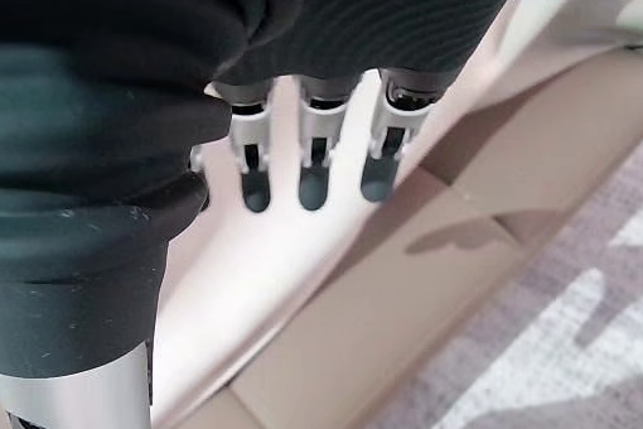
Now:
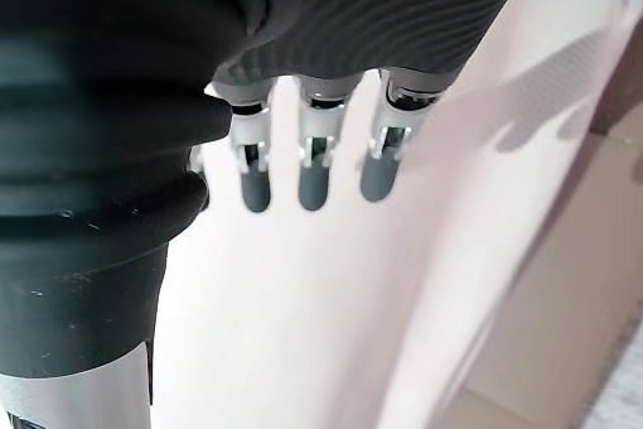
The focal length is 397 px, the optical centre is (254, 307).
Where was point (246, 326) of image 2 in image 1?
out of view
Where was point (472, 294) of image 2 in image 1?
[241, 261]
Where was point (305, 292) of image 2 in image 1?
hidden
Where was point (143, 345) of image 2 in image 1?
on the gripper
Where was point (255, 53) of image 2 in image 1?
on the gripper
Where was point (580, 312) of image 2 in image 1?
[363, 340]
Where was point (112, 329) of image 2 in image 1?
on the gripper
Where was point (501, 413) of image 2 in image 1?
[249, 422]
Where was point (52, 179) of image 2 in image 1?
on the gripper
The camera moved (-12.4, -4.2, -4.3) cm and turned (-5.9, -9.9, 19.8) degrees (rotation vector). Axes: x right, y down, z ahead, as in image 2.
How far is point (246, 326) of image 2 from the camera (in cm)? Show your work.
Match in image 1: out of view, so can't triangulate
Depth ≈ 22.7 cm
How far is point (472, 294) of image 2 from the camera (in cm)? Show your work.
Match in image 1: (241, 261)
Lens distortion: small
Without the rotation = (241, 261) rotated by (5.9, 9.9, -19.8) degrees = (287, 215)
Disparity in x = 287 - 472 = -185 px
Pixels from centre = 287 - 254 = 33 px
Depth = (focal length * move right - pixels from centre * move ahead) / disparity = (397 * (-12.4) - 33 * (-4.3)) / (-185) = (-4922.8 - (-141.9)) / (-185) = -4780.9 / (-185) = 25.8 cm
